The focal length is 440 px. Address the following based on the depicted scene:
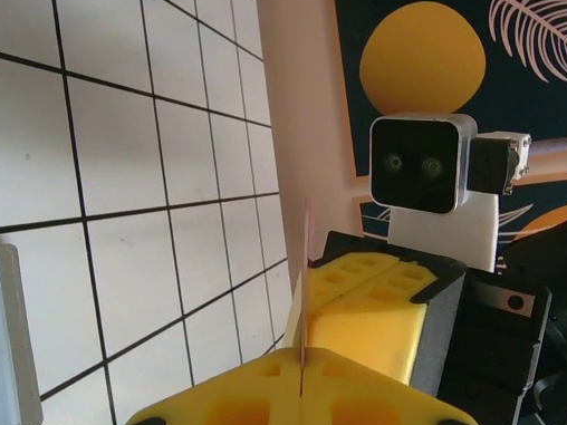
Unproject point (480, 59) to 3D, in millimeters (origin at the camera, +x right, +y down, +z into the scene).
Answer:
(283, -219, 620)

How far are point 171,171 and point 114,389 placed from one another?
0.617 ft

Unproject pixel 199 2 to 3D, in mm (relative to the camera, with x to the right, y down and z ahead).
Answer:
(-93, -233, 487)

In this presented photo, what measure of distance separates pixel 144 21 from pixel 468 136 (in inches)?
12.50

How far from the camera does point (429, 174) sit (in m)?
0.190

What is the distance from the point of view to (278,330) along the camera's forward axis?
1.999 feet

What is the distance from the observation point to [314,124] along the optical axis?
69.5cm

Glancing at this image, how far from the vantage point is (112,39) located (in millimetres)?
345

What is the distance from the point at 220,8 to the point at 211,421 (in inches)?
21.71

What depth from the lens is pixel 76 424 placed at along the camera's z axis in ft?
0.913

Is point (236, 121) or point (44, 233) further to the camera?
point (236, 121)

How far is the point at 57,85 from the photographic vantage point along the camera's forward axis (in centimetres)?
29.1

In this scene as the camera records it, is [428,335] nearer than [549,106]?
Yes

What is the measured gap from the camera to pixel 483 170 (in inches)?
7.30

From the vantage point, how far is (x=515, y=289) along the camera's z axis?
17.9 centimetres

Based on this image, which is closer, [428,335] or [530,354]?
[428,335]

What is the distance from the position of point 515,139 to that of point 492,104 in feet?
1.617

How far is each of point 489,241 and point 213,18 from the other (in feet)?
1.445

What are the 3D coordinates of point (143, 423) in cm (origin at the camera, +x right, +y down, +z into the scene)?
(-2.0, 3.1, 6.4)

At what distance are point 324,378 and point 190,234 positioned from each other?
362mm

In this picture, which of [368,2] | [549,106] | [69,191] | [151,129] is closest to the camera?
[69,191]

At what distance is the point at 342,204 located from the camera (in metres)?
0.690

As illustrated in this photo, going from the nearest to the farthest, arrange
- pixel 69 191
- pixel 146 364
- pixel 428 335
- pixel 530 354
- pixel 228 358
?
pixel 428 335 < pixel 530 354 < pixel 69 191 < pixel 146 364 < pixel 228 358
